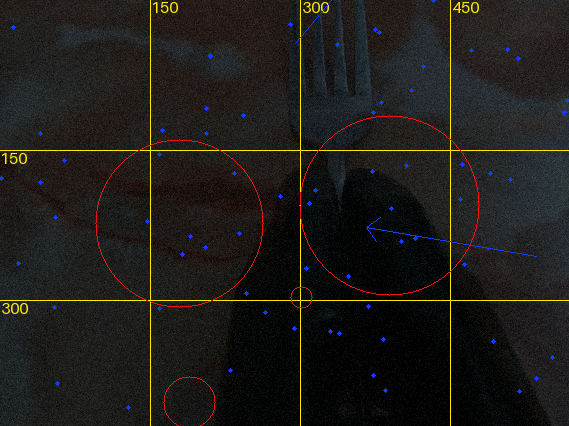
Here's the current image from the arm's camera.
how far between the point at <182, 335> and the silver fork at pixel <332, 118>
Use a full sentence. The actual distance between the point at <182, 335> and the silver fork at pixel <332, 118> is close to 0.073 metres.
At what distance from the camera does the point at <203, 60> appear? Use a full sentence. Measured from the camera, the point at <203, 60> is 0.132 metres away.
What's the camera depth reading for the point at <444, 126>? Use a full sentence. The distance from the camera to the point at <444, 126> comes out to 0.114 metres.
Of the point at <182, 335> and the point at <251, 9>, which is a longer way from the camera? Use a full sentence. Between the point at <251, 9> and the point at <182, 335>, the one that lies farther from the camera is the point at <251, 9>.
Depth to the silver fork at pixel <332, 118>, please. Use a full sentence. The silver fork at pixel <332, 118> lies at roughly 0.123 metres from the camera.
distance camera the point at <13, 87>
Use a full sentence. From where the picture was taken, the point at <13, 87> is about 0.134 metres away.
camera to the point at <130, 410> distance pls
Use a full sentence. From the viewpoint of this photo, the point at <130, 410> is 0.089 metres away.
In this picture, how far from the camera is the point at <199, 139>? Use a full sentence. The point at <199, 139> is at a depth of 0.115 metres.
